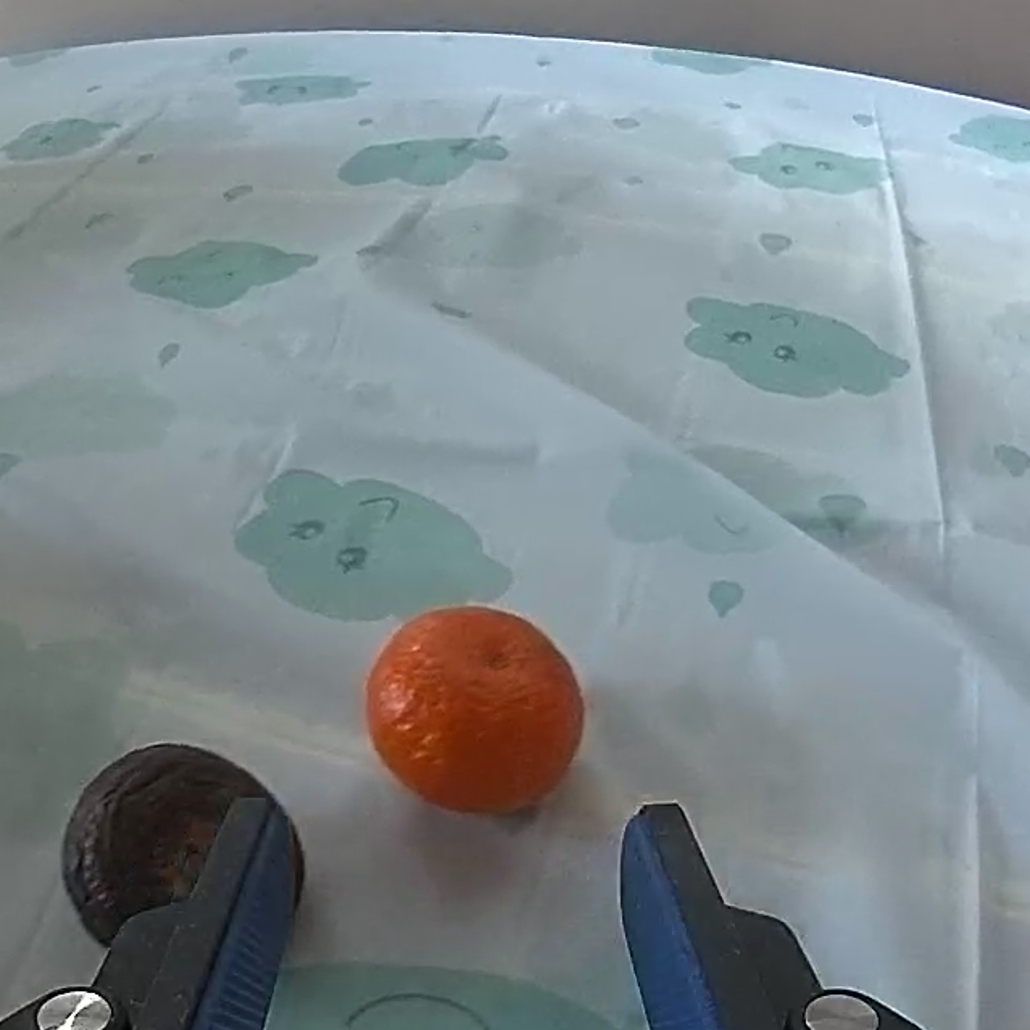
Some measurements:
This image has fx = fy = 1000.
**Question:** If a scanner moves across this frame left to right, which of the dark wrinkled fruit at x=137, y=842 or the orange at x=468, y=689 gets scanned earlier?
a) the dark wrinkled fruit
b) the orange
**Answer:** a)

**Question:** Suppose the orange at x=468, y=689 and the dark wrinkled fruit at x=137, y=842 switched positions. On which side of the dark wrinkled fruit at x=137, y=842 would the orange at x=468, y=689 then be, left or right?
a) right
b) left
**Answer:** b)

